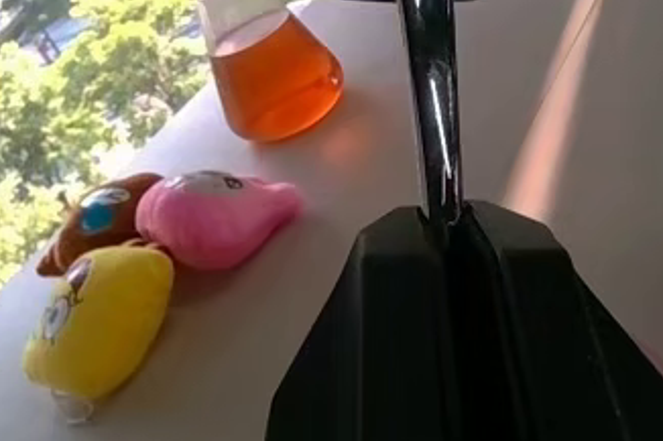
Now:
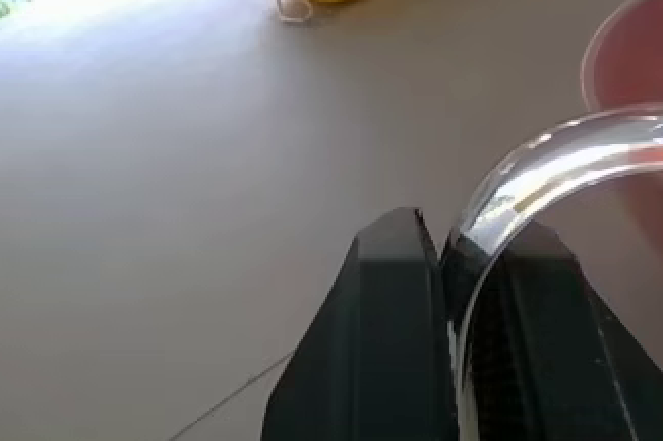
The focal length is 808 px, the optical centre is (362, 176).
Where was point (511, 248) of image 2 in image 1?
on the gripper
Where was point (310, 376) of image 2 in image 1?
on the gripper
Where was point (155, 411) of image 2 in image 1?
out of view
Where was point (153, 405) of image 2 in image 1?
out of view
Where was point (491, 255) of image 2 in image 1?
on the gripper
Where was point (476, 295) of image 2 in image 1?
on the gripper
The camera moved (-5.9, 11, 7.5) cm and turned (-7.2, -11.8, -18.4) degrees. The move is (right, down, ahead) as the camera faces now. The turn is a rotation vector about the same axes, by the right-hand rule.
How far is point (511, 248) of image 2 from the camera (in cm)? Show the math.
Same point in image 1: it moves with the camera, so can't triangulate
Depth by eye ≈ 8.1 cm
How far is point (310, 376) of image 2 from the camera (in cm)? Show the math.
Same point in image 1: it moves with the camera, so can't triangulate
Depth by eye ≈ 6.8 cm
